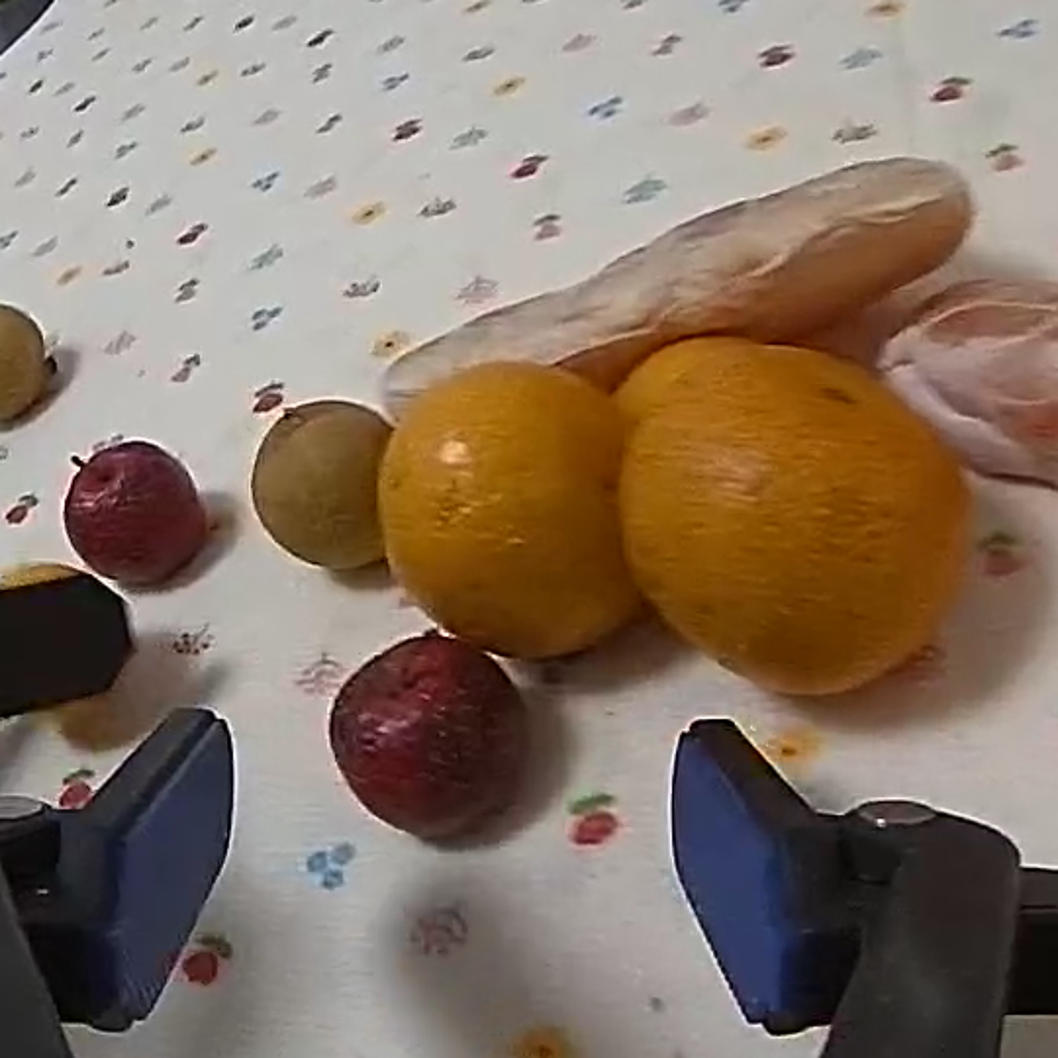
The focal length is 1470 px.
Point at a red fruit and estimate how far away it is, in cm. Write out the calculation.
Pixel: (422, 723)
Opposite edges: (380, 652), (485, 820)
Size in the image = √((485 - 380)² + (820 - 652)²) = 198 px
Actual size ≈ 2.6 cm
Distance = focal length × actual size / size in the image = 1470 × 2.6 / 198 = 19.3 cm
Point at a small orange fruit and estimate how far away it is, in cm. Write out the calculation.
Pixel: (498, 467)
Opposite edges: (491, 366), (520, 656)
Size in the image = √((520 - 491)² + (656 - 366)²) = 291 px
Actual size ≈ 3.8 cm
Distance = focal length × actual size / size in the image = 1470 × 3.8 / 291 = 19.2 cm
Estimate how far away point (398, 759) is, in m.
0.181
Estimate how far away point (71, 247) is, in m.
0.369
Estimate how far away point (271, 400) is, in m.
0.279
